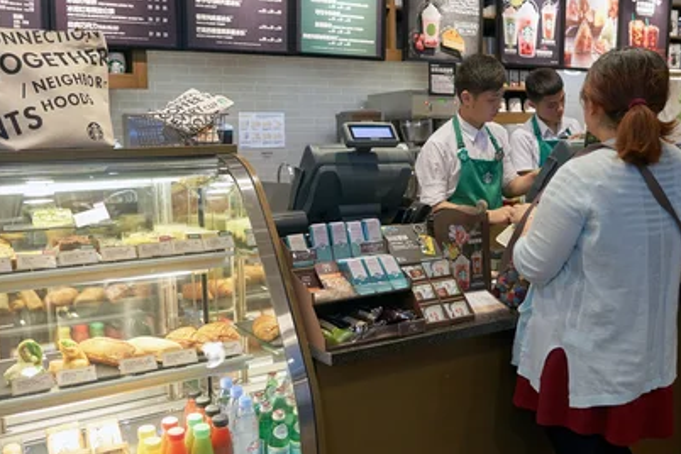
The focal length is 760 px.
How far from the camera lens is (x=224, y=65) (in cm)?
528

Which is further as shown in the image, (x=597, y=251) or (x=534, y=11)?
(x=534, y=11)

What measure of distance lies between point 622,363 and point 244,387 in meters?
1.08

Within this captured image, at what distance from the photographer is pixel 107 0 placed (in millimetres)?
4279

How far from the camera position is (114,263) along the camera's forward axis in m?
2.08

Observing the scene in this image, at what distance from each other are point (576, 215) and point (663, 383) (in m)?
0.61

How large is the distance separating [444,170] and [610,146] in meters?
1.16

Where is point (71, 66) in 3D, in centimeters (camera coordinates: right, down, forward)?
(-71, -43, 205)

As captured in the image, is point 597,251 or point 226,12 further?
point 226,12

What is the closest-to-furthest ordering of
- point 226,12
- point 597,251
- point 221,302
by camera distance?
point 597,251 → point 221,302 → point 226,12

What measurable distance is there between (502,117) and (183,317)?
4002mm

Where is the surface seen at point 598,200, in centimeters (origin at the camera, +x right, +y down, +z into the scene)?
(68, -7, 201)

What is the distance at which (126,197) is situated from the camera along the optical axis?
2.34 meters

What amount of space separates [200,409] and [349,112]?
364 cm

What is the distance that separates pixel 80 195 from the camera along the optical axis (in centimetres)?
227

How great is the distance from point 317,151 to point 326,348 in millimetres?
634

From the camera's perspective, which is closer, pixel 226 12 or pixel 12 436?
pixel 12 436

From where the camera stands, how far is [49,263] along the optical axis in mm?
1989

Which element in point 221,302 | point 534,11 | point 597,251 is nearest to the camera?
point 597,251

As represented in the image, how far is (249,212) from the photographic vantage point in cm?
211

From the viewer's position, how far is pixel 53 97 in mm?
2006

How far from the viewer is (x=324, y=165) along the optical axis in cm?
235

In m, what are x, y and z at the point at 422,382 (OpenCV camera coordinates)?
(0.25, 0.46, 2.28)
